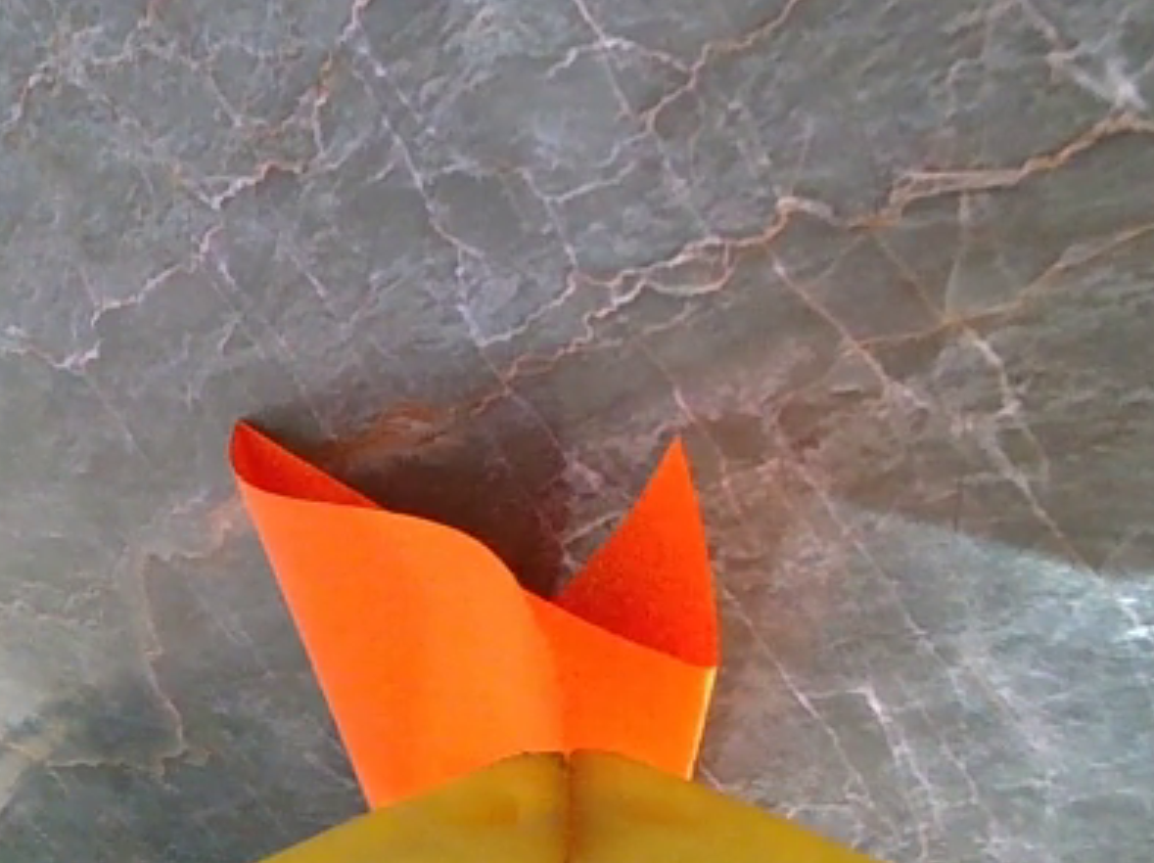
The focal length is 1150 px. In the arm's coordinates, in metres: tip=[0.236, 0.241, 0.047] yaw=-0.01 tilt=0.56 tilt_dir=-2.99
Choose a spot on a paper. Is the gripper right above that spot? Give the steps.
Paper: pixel (456, 670)
Where the gripper would land: (740, 588)
Offset right in the image ≈ -0.033 m
Offset up in the image ≈ -0.023 m
Image right, in the arm's axes = (cos(yaw), sin(yaw)) = (cos(-0.01), sin(-0.01)) = (1.000, -0.010)
Image up, in the arm's axes = (-sin(yaw), cos(yaw)) = (0.010, 1.000)
Move = offset right · image right + offset up · image up = -0.033 · (1.000, -0.010) + (-0.023) · (0.010, 1.000) = (-0.033, -0.023) m
Goal = tip + move = (0.236, 0.241) + (-0.033, -0.023) = (0.203, 0.218) m
Distance to move = √((-0.033)² + (-0.023)²) = 0.040 m
Lined up (within 0.02 m)? 0.040 ≥ 0.02, so no
